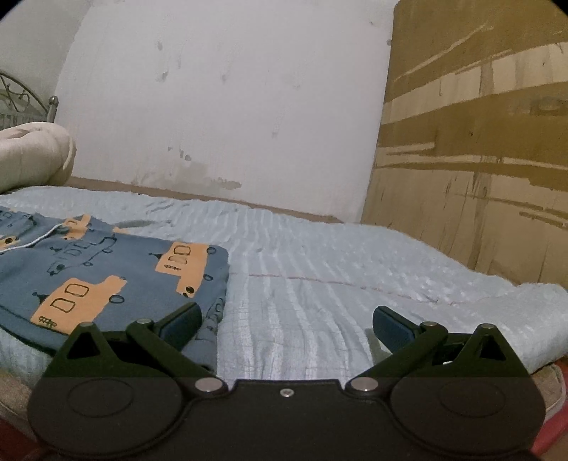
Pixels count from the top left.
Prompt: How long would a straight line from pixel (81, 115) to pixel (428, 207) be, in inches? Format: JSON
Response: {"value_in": 83.2}

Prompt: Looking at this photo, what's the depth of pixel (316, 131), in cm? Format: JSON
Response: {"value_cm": 145.4}

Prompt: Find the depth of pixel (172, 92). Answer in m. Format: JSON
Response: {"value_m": 1.308}

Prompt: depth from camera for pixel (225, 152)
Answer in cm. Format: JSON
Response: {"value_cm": 144.0}

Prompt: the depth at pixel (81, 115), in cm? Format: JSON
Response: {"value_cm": 124.3}

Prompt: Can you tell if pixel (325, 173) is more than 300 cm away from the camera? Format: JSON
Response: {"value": false}

